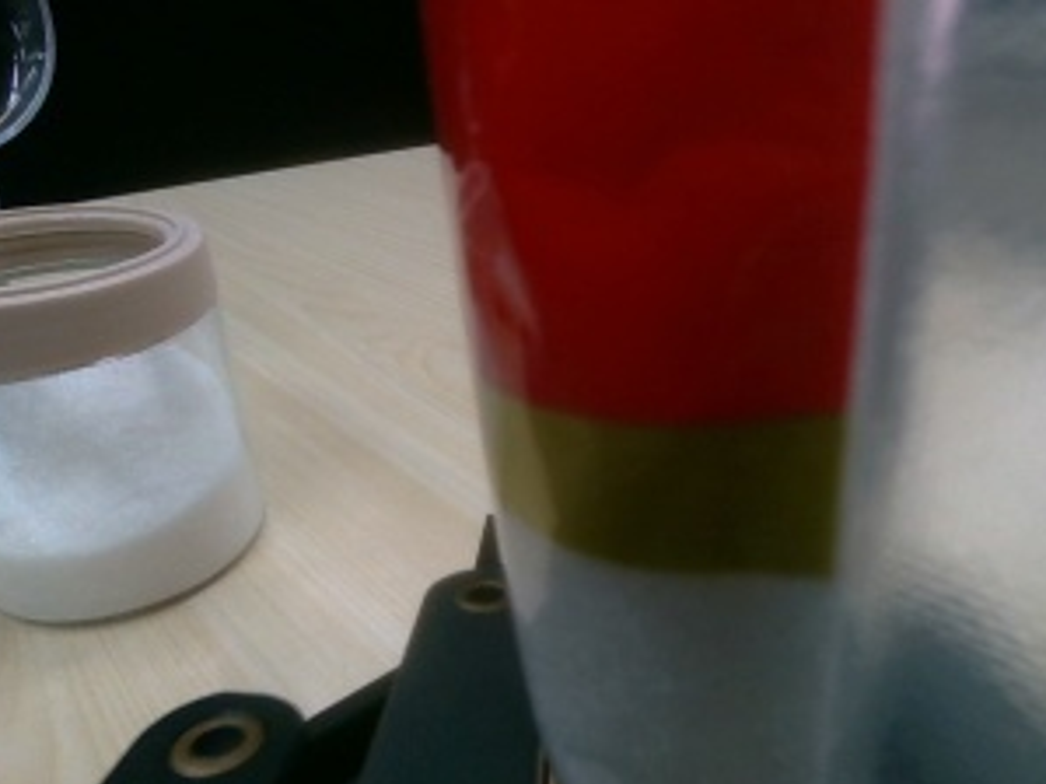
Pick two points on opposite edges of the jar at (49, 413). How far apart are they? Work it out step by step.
Physical size ≈ 11.3 cm
Edge pixels: (6, 211), (93, 618)
Size in the image = √((93 - 6)² + (618 - 211)²) = 416 px
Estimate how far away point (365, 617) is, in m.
0.209
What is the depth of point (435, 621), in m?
0.075
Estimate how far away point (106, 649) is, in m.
0.198
